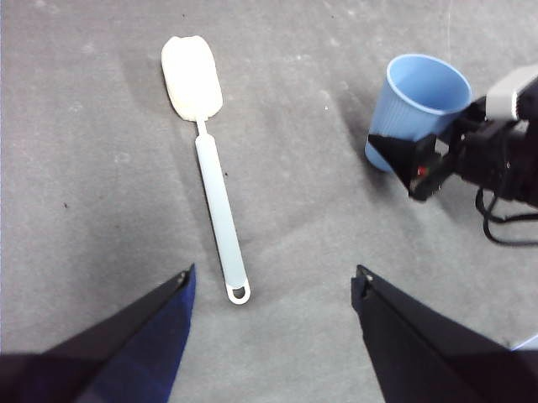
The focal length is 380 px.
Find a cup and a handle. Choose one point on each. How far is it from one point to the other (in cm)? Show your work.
Cup: pixel (424, 92), depth ≈ 41.5 cm
Handle: pixel (238, 289), depth ≈ 33.3 cm
Gap across the image ≈ 27.5 cm
Depth gap = 41.5 - 33.3 = 8.2 cm
Distance = √(gap across the image² + depth gap²) = √(27.5² + 8.2²) = 28.7 cm
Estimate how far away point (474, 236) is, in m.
0.441
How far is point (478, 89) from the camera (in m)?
0.590
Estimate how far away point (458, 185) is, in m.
0.476
